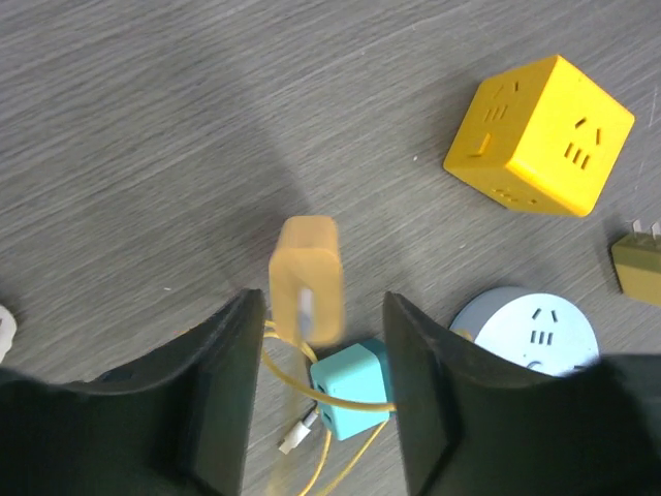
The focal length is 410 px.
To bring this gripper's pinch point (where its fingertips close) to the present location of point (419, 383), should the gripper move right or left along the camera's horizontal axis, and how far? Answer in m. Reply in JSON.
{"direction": "right", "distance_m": 0.023}

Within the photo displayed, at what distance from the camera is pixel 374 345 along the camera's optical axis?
234 millimetres

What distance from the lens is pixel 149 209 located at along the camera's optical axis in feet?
0.65

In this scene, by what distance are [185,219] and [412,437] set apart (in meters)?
0.15

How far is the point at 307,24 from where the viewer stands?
206 mm

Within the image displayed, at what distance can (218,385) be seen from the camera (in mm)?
87

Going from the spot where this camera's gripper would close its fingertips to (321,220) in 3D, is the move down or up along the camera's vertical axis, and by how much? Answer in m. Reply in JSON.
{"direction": "up", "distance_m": 0.031}

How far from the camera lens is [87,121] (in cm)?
18.5

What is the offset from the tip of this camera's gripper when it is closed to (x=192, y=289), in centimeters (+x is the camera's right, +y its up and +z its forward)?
(-6.9, -0.2, 6.2)

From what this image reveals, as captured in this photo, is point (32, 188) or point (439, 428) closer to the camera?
point (439, 428)

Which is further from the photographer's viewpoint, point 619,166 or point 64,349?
point 619,166

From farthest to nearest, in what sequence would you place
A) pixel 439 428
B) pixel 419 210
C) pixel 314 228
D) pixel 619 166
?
pixel 619 166 → pixel 419 210 → pixel 314 228 → pixel 439 428

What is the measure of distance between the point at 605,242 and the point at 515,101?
0.16m

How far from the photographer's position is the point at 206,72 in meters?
0.20

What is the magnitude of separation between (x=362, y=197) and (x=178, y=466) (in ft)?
0.60

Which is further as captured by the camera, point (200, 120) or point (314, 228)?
point (200, 120)

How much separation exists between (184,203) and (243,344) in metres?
0.12

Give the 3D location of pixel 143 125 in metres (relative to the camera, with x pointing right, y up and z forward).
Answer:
(-0.090, 0.059, 0.192)

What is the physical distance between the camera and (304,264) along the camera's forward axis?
0.478 feet

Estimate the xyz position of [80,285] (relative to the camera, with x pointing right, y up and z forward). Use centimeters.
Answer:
(-12.2, -1.7, 19.5)

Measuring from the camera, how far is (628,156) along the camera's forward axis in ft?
0.93

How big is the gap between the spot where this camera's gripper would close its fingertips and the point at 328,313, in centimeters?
0.6

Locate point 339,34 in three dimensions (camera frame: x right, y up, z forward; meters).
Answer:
(0.004, 0.113, 0.212)

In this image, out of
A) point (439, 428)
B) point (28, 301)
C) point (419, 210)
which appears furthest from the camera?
point (419, 210)

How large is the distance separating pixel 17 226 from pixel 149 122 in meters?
0.08

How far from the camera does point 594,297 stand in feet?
0.97
